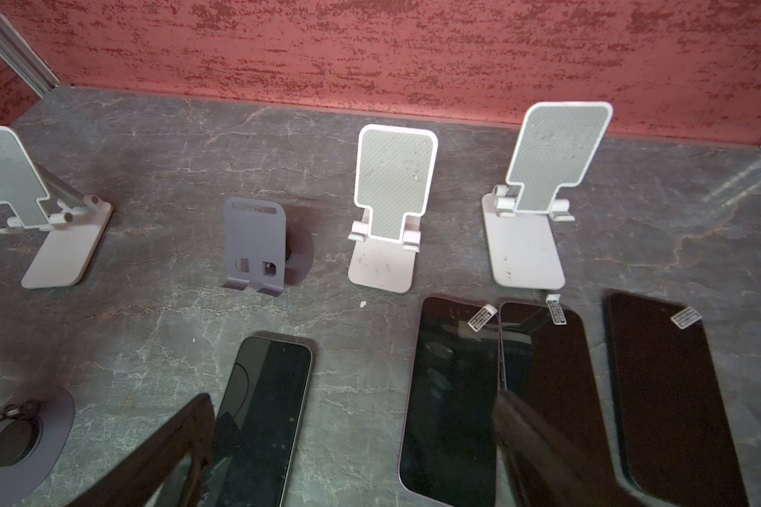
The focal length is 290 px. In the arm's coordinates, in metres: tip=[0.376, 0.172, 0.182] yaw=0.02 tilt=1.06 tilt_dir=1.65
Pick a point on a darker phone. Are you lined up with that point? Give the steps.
Darker phone: pixel (448, 442)
Where the gripper would land, going straight down: (370, 438)
Offset right in the image ≈ 0.061 m
Offset up in the image ≈ -0.002 m
Image right, in the arm's axes = (cos(yaw), sin(yaw)) = (cos(0.02), sin(0.02)) = (1.000, 0.020)
Image up, in the arm's axes = (-sin(yaw), cos(yaw)) = (-0.020, 1.000)
Move = offset right * image right + offset up * image up = 0.061 * (1.000, 0.020) + (-0.002) * (-0.020, 1.000) = (0.061, -0.001) m
New position = tip + move = (0.376, 0.172) + (0.061, -0.001) = (0.437, 0.171) m
Distance to move = sqrt(0.061^2 + (-0.001)^2) = 0.061 m
Lined up (within 0.02 m)? 0.061 >= 0.02, so no
